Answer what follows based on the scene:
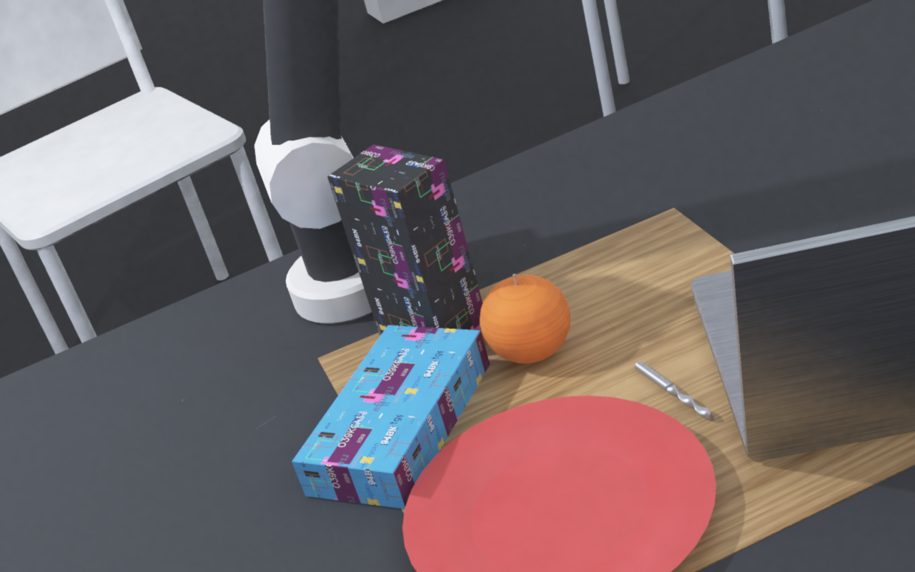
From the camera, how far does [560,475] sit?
92.7cm

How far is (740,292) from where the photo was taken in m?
0.755

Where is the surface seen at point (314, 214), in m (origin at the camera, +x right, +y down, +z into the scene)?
(-0.128, -0.064, 1.122)

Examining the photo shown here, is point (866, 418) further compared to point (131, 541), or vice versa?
point (131, 541)

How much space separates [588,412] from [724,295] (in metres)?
0.175

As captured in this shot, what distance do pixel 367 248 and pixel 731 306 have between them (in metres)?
0.311

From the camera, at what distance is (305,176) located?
1.102 m

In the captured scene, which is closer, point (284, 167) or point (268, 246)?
point (284, 167)

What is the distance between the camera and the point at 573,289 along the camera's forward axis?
1.134m

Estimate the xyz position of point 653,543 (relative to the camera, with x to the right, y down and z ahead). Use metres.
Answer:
(0.132, 0.173, 0.840)

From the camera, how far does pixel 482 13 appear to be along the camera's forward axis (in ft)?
12.342

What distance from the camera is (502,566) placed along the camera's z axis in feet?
2.835

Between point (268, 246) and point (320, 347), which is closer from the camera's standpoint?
point (320, 347)

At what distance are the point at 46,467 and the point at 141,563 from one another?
18.7cm

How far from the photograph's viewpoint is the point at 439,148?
307.2 cm

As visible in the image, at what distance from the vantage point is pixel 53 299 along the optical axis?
2883mm

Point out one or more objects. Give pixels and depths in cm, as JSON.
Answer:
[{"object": "box", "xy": [392, 415], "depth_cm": 97.8}]

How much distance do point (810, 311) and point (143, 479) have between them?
57.4 cm
